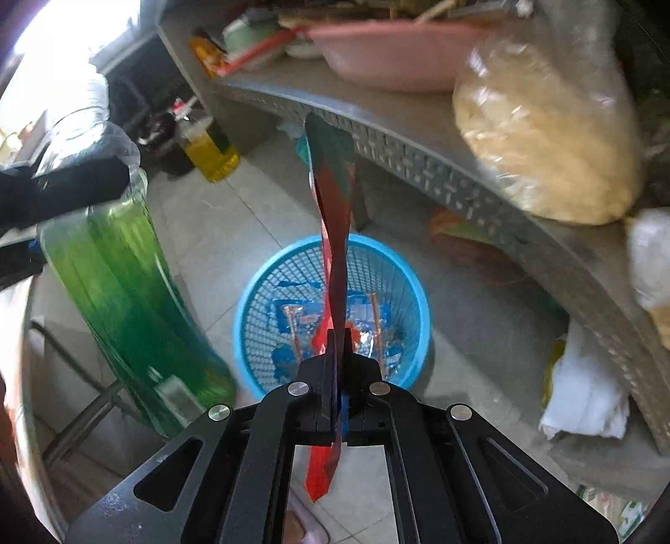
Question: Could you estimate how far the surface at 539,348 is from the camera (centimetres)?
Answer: 41.4 centimeters

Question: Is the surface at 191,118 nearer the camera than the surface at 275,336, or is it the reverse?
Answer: the surface at 275,336

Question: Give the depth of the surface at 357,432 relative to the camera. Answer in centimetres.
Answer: 6.7 centimeters

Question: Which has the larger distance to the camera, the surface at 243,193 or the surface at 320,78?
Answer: the surface at 243,193

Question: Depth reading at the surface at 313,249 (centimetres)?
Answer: 41.7 centimeters

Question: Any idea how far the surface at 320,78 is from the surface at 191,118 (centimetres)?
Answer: 63.1 centimeters

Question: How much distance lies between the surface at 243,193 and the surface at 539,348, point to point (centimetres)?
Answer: 95.5 centimeters

